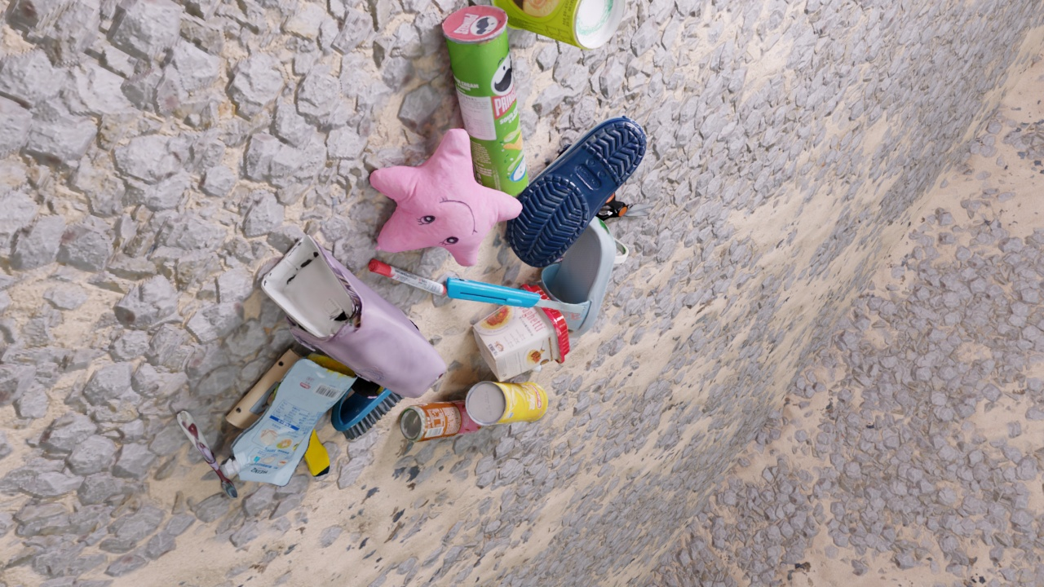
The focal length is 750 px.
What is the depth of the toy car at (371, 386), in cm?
100.9
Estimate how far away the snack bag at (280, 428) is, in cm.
93.8
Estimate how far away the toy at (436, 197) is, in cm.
91.7
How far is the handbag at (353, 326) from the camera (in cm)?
88.0
